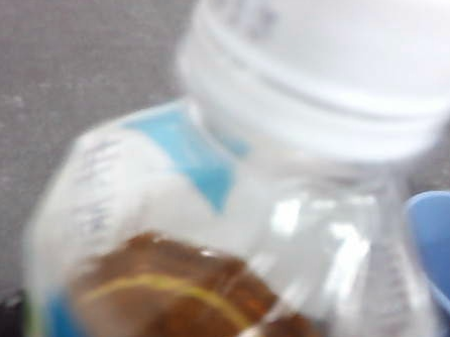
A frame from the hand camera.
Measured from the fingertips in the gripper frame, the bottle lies 8 millimeters to the right, 19 millimeters down and 11 millimeters forward.
